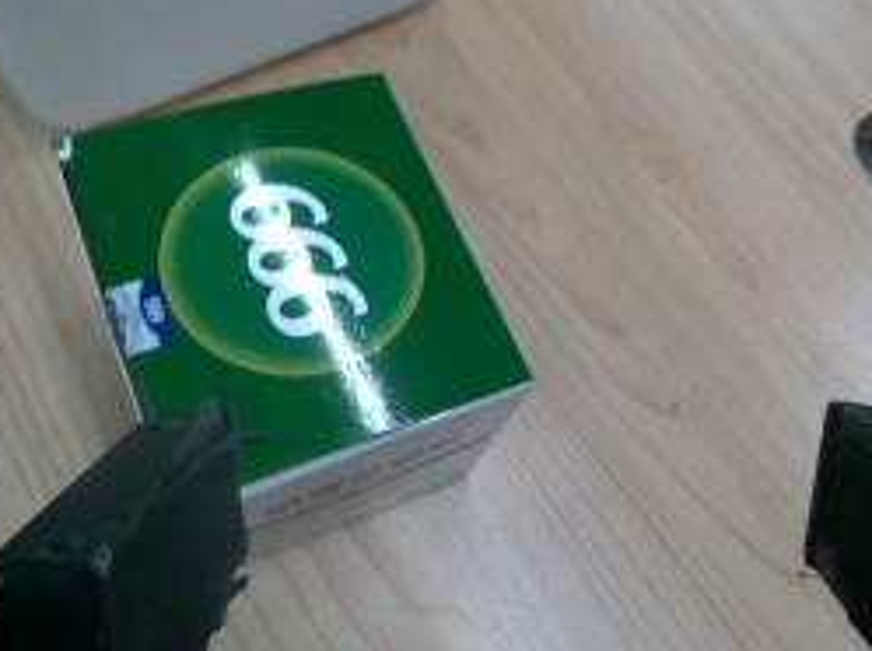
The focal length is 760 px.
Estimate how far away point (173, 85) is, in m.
0.242
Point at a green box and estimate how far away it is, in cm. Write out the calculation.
Position in the image: (299, 299)
Edges: (127, 359), (458, 235)
Size in pixels = sqrt((458 - 127)^2 + (359 - 235)^2) = 353 px
True size ≈ 7.3 cm
Distance from the camera = focal length * true size / size in pixels = 760 * 7.3 / 353 = 15.7 cm
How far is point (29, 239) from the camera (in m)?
0.227
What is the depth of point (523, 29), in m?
0.295
